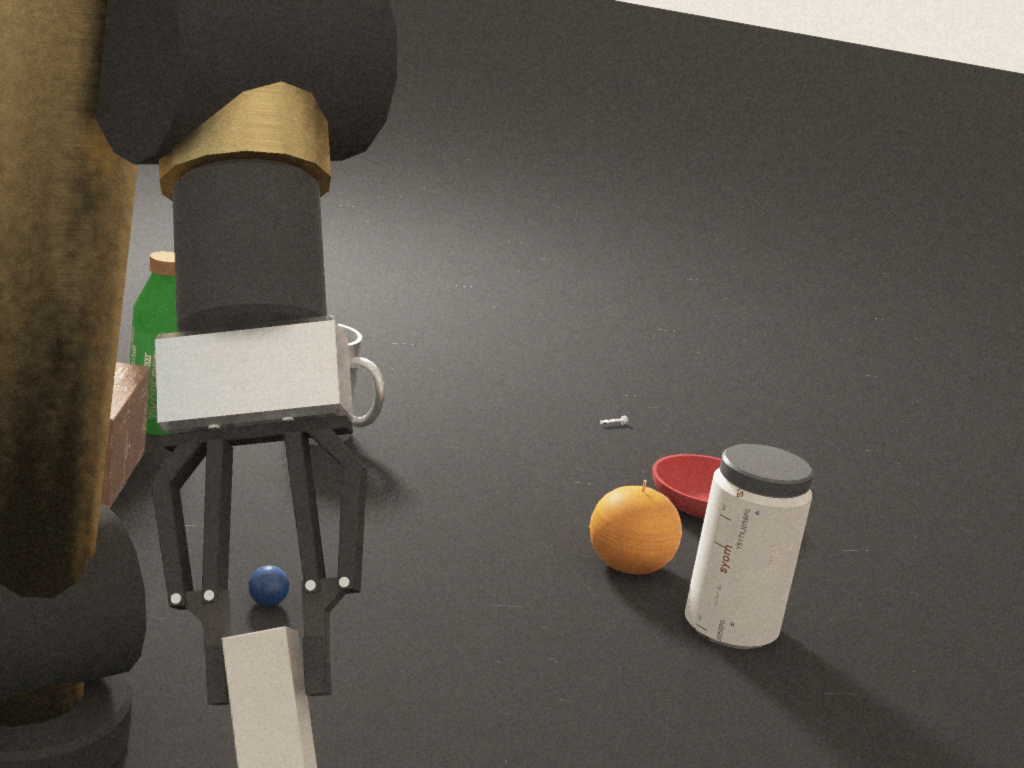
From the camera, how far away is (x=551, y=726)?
40.89 inches

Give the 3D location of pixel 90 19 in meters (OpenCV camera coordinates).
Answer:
(-0.201, -0.174, 0.721)

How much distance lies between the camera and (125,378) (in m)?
1.290

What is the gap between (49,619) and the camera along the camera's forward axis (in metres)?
0.866

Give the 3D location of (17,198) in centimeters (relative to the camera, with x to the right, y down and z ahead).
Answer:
(-24.7, -9.3, 75.5)

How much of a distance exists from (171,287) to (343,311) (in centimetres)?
45.6

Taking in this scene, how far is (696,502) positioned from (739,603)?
21.4 cm

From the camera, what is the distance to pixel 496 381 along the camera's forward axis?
1.654 metres

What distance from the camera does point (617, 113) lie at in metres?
3.346

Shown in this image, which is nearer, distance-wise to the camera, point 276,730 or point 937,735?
point 276,730

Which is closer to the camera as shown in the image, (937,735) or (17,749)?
(17,749)

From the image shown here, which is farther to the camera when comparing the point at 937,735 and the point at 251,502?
the point at 251,502

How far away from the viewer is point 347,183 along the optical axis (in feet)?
7.835

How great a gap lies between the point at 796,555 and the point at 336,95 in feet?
1.970

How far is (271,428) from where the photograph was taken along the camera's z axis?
27.05 inches

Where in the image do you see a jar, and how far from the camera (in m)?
[749, 545], 1.142 m

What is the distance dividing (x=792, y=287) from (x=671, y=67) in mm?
2087

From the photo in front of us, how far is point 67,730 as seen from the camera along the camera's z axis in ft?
2.939
